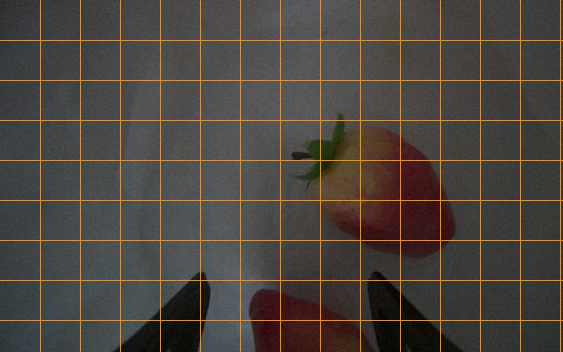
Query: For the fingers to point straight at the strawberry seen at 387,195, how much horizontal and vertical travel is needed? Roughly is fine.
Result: 2 inches right; 2 inches up
